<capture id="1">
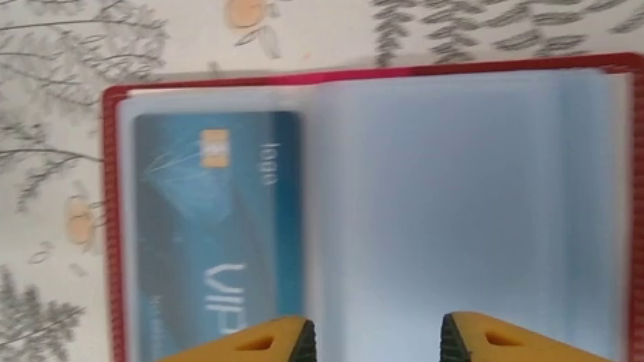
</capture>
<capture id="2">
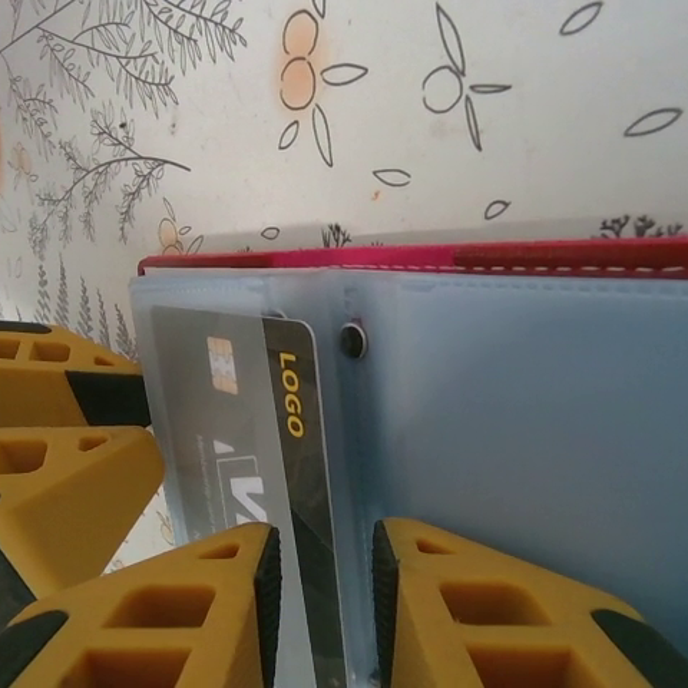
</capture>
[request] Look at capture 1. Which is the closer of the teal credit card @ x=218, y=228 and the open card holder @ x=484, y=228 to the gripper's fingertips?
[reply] The open card holder.
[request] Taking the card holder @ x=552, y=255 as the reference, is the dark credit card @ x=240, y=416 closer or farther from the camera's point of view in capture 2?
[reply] Farther.
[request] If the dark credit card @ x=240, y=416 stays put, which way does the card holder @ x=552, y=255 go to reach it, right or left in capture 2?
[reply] Left.
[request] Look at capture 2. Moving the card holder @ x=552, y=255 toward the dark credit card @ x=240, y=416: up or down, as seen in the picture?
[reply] Down.
